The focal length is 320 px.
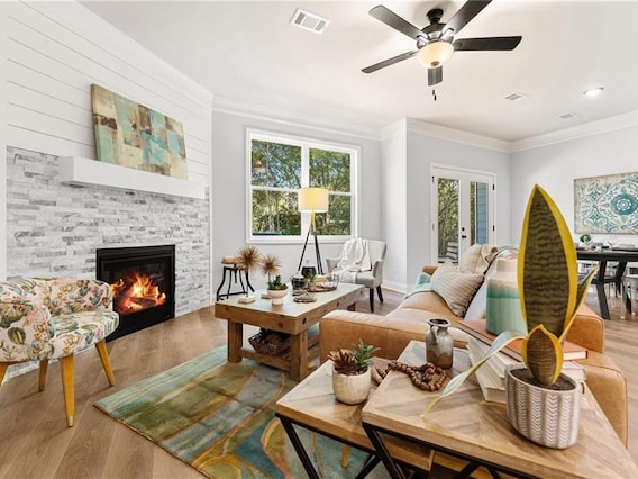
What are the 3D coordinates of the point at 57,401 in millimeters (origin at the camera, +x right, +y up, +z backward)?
(-1496, -932, -1856)

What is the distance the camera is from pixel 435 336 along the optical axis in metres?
1.04

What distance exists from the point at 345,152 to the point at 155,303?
11.8 feet

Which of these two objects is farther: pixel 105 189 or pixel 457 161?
pixel 457 161

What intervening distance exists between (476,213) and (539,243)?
18.9 ft

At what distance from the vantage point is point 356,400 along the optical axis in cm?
95

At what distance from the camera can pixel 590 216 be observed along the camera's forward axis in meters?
5.01

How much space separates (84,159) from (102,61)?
962 mm

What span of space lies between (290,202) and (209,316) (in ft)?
6.71

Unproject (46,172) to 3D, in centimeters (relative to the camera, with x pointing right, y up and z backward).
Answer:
(-201, 49, -239)

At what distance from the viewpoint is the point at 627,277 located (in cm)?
361

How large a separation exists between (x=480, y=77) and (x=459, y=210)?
2.59 m

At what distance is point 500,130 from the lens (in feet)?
17.9

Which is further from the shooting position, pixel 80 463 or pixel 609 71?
pixel 609 71

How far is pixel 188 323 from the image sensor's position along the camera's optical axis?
3386 millimetres

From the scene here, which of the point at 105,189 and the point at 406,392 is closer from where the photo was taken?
the point at 406,392

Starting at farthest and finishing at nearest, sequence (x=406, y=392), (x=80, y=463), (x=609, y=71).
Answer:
(x=609, y=71), (x=80, y=463), (x=406, y=392)

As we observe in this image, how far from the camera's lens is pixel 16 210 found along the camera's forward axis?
2223 mm

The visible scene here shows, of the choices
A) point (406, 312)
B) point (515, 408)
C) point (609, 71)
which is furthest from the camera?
point (609, 71)

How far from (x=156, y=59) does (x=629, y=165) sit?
6.42 metres

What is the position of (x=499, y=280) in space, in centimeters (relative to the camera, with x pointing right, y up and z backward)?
(52, -12, -90)

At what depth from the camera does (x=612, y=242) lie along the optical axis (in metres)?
4.27

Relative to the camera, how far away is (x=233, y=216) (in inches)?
170
